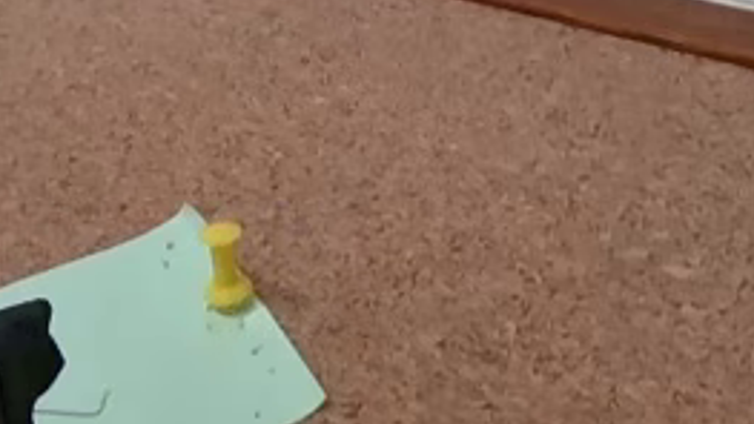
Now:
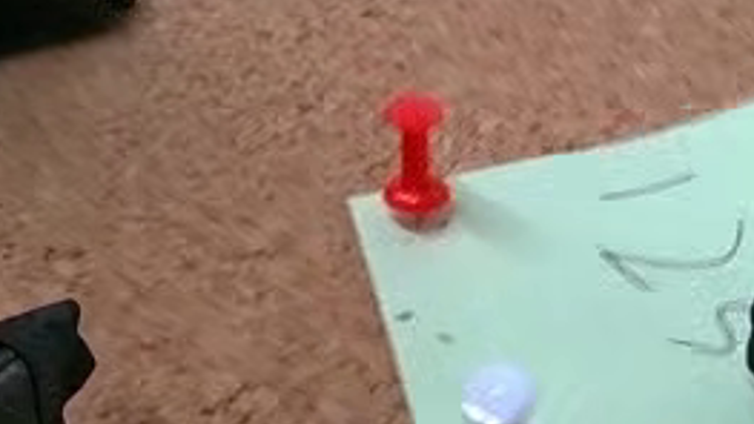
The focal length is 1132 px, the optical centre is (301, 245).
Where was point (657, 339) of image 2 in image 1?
out of view
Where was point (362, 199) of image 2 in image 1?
out of view
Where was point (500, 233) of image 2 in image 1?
out of view
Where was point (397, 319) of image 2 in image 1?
out of view
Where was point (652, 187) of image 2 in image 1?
out of view
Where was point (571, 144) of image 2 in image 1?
out of view
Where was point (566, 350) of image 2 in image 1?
out of view
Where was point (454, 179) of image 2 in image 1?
out of view
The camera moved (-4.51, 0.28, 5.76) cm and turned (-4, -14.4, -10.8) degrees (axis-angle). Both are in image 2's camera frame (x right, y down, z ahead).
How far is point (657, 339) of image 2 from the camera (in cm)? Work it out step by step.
Same point in image 1: out of view, so can't triangulate
Depth by eye ≈ 11.5 cm
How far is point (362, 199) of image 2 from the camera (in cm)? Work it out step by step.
Same point in image 1: out of view, so can't triangulate
Depth by eye ≈ 13.6 cm
